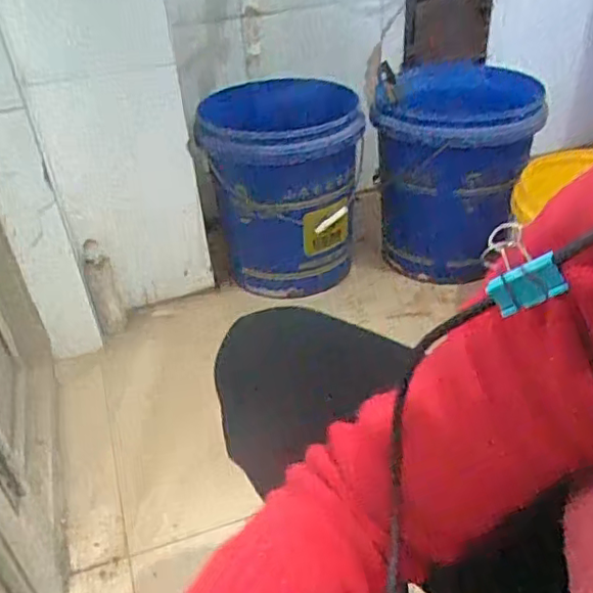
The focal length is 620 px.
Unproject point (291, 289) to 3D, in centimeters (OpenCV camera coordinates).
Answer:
(-0.9, -1.3, 124.3)

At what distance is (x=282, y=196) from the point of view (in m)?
1.127

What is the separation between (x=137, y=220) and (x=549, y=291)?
3.283 ft

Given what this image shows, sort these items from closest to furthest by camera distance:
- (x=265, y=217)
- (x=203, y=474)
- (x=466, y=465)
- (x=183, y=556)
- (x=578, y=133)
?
(x=466, y=465)
(x=183, y=556)
(x=203, y=474)
(x=265, y=217)
(x=578, y=133)

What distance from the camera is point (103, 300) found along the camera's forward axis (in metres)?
1.154

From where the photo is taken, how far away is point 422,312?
121.5cm

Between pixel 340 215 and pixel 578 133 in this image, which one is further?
pixel 578 133

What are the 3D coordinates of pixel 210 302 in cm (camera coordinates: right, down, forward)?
(-17.8, 1.2, 127.9)

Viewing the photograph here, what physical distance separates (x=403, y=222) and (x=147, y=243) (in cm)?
48.8

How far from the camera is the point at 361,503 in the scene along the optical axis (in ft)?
0.981

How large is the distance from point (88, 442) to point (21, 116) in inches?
18.96

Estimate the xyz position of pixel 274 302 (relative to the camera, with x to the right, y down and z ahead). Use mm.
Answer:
(-45, 12, 1261)

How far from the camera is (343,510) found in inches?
11.84

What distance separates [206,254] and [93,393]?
34.7 centimetres

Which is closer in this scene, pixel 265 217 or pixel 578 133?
pixel 265 217

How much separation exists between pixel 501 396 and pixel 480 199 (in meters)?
1.013

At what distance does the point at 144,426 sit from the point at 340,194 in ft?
1.806

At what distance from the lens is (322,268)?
48.87 inches

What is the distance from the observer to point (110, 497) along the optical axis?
85.0 centimetres

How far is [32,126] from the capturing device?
92.5cm

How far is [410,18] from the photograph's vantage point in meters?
1.402

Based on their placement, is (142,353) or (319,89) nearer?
(142,353)

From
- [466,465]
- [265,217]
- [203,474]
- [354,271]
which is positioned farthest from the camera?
[354,271]
